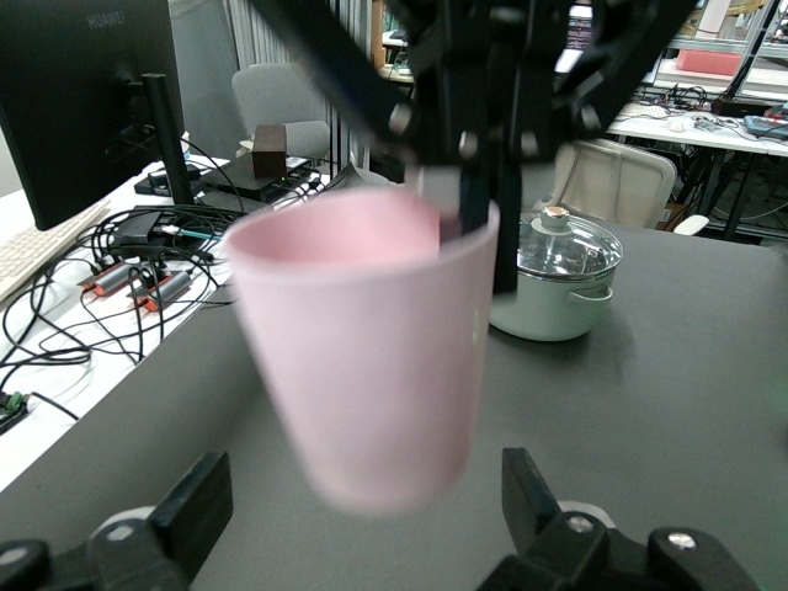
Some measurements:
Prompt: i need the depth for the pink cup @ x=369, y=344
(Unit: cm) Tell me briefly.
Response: From the viewpoint of this photo, the pink cup @ x=369, y=344 is 17.9cm away.

